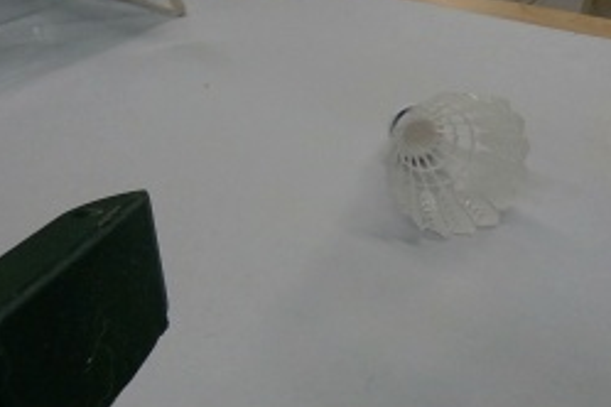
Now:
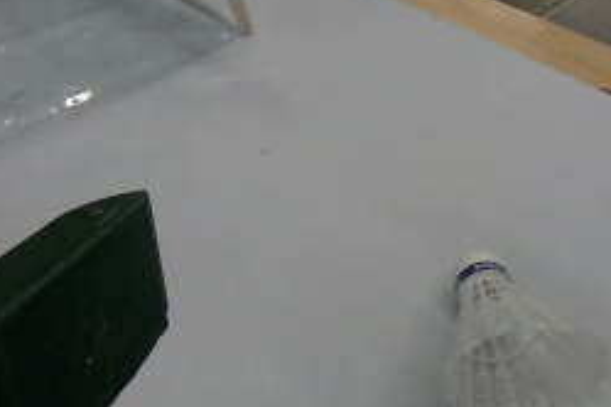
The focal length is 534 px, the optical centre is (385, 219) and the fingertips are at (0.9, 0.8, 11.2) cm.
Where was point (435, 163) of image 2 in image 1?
[365, 76]
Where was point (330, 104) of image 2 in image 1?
[265, 50]
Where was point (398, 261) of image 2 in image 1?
[338, 137]
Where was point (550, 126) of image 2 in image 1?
[465, 44]
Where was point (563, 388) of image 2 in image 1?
[500, 189]
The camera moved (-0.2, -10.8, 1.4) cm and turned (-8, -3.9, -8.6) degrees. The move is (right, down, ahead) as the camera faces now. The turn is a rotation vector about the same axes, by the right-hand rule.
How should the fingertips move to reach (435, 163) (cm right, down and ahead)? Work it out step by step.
Same point in image 1: (365, 76)
Lens distortion: small
With the camera's turn undone = (365, 76) rotated by (8, 3.9, 8.6) degrees = (430, -6)
Shift in y = -6 - 163 = -169 px
Pixels from centre = -6 - 219 = -225 px
Depth = (focal length × move down - pixels from centre × move ahead) / shift = (534 × (-10.8) - (-225) × 1.4) / (-169) = (-5767.2 - (-315)) / (-169) = -5452.2 / (-169) = 32.3 cm
Right of the camera = (x - centre x) × depth / focal length = (435 - 385) × 32.3 / 534 = 3.0 cm
Down from the camera = (y - centre y) × depth / focal length = (163 - 219) × 32.3 / 534 = -3.4 cm
Offset = (right, down, depth) - fingertips = (3.0, -3.4, 32.3) - (0.9, 0.8, 11.2) = (2.1, -4.2, 21.1) cm
Is that point where the fingertips would close? no
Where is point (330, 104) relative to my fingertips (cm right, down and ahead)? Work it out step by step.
Same point in image 1: (265, 50)
Lens distortion: small
With the camera's turn undone = (265, 50) rotated by (8, 3.9, 8.6) degrees = (330, -48)
Shift in y = -48 - 104 = -152 px
Pixels from centre = -48 - 219 = -267 px
Depth = (focal length × move down - pixels from centre × move ahead) / shift = (534 × (-10.8) - (-267) × 1.4) / (-152) = (-5767.2 - (-373.8)) / (-152) = -5393.4 / (-152) = 35.5 cm
Right of the camera = (x - centre x) × depth / focal length = (330 - 385) × 35.5 / 534 = -3.7 cm
Down from the camera = (y - centre y) × depth / focal length = (104 - 219) × 35.5 / 534 = -7.6 cm
Offset = (right, down, depth) - fingertips = (-3.7, -7.6, 35.5) - (0.9, 0.8, 11.2) = (-4.6, -8.4, 24.3) cm
Is that point where the fingertips would close? no
